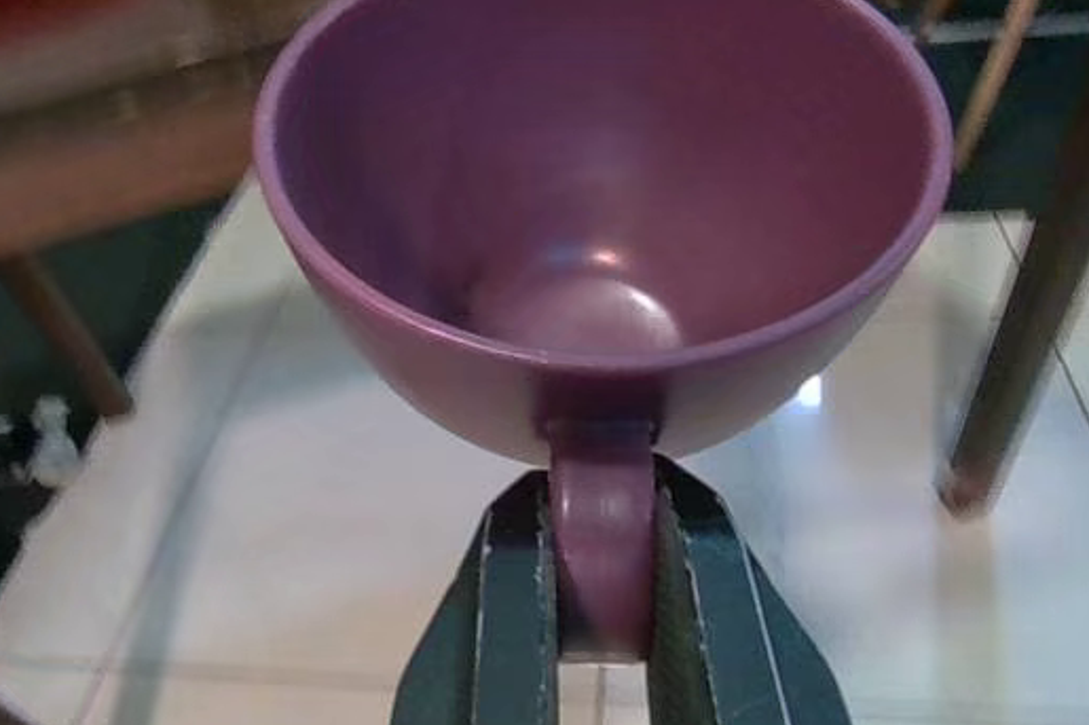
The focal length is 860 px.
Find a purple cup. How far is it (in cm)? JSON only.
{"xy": [601, 178], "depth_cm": 16.4}
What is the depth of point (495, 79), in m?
0.147
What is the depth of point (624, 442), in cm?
9.5
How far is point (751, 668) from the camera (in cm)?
7.2
